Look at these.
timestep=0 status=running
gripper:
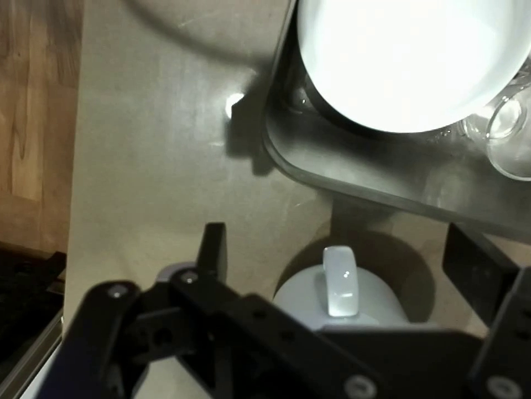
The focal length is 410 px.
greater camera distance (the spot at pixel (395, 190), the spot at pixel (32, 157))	The spot at pixel (32, 157)
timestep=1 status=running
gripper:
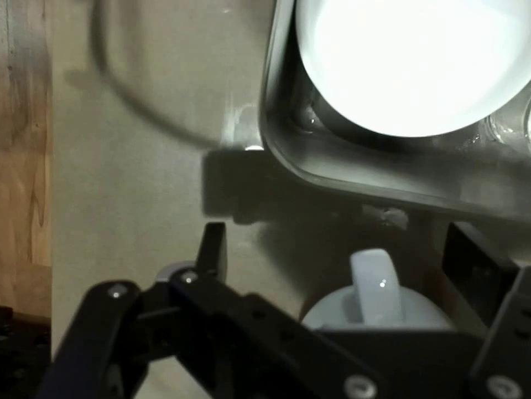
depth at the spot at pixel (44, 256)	50.6 inches
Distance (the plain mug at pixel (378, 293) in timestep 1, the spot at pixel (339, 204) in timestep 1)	2.2 inches
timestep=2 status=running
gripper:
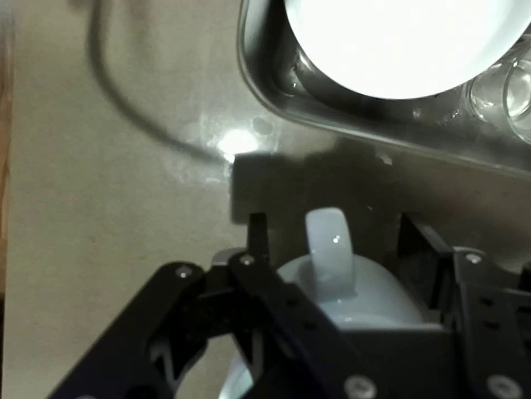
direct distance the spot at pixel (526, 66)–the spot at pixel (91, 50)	11.6 inches
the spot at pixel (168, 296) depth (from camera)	4.1 inches
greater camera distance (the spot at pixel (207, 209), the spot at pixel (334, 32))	The spot at pixel (334, 32)
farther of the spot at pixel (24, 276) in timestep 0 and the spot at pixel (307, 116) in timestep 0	The spot at pixel (24, 276) in timestep 0
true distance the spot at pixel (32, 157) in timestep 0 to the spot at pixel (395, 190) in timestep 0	50.3 inches
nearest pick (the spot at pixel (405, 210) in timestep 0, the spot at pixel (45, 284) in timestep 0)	The spot at pixel (405, 210) in timestep 0
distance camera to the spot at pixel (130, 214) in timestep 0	9.2 inches
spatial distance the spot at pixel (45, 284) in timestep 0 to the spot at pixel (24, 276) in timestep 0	2.8 inches
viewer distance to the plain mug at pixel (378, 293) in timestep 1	5.4 inches
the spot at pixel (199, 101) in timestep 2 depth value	6.9 inches
